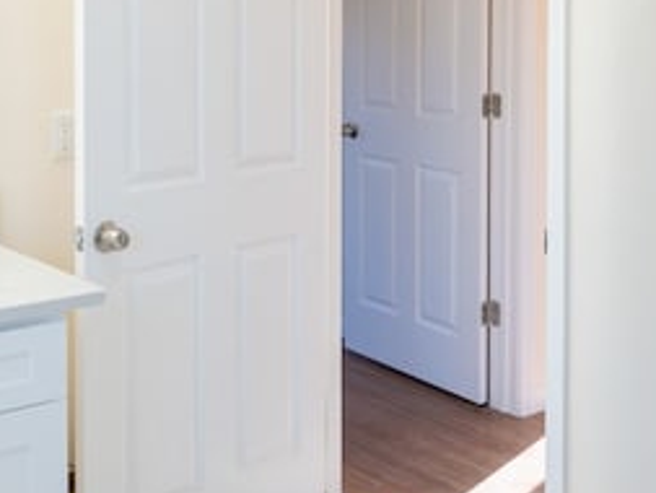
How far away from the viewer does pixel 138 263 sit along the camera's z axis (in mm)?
2608

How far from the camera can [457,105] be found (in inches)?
159

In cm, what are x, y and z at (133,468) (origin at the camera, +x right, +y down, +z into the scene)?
(-44, 50, 267)

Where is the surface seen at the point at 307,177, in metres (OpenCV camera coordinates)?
(-0.05, -0.18, 2.98)

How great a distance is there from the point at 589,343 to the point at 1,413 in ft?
3.93

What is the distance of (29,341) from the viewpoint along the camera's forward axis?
217 cm

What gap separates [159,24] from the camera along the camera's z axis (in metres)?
2.57

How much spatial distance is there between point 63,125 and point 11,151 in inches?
5.6

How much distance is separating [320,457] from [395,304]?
135 cm

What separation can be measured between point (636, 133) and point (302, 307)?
1.03m

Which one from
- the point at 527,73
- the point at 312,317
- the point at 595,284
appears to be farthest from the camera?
the point at 527,73

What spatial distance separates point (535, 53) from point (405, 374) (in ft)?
4.28

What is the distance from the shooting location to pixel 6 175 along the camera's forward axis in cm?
265

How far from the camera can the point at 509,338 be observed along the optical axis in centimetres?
405

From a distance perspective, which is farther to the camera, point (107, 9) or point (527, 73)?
point (527, 73)

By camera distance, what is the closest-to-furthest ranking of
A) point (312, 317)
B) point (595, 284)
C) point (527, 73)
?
point (595, 284) → point (312, 317) → point (527, 73)

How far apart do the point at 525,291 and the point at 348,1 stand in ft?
4.29

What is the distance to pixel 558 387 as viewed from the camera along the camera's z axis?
2538 millimetres

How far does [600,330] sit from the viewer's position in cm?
246

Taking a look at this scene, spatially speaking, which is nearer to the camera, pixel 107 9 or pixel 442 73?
pixel 107 9

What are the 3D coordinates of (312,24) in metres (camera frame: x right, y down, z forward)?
(-0.04, -0.56, 2.93)

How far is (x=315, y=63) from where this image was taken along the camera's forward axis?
2949mm

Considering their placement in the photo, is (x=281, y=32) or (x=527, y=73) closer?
(x=281, y=32)
